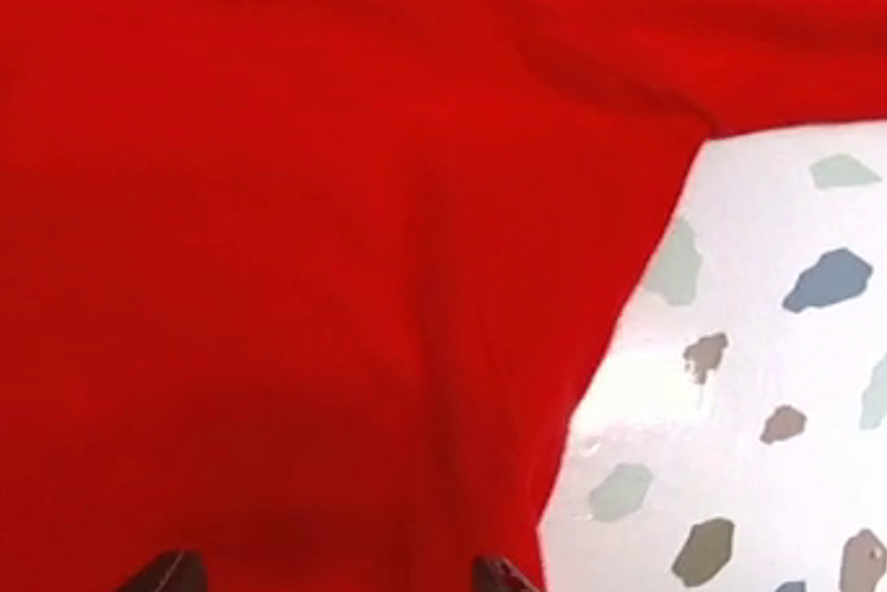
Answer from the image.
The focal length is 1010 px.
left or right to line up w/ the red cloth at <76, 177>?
From what I can see, left.
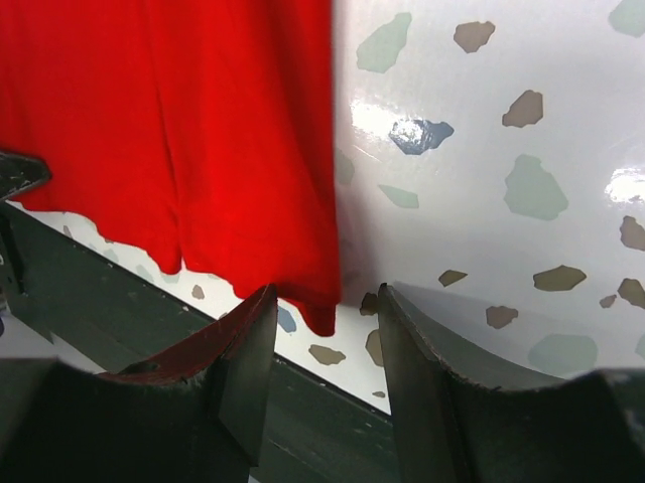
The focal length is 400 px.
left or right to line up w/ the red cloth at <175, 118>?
From what I can see, left.
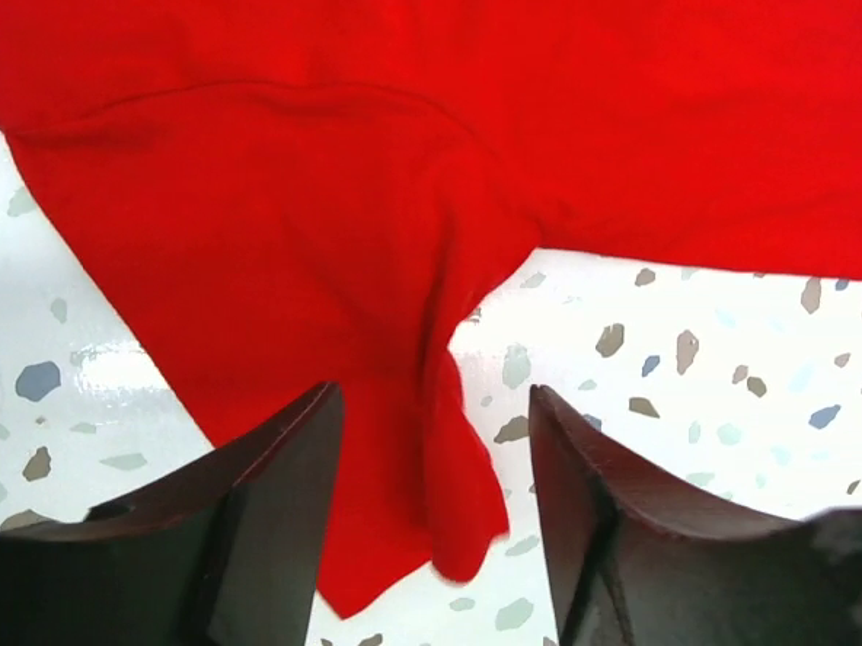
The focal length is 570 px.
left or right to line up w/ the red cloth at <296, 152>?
From what I can see, left.
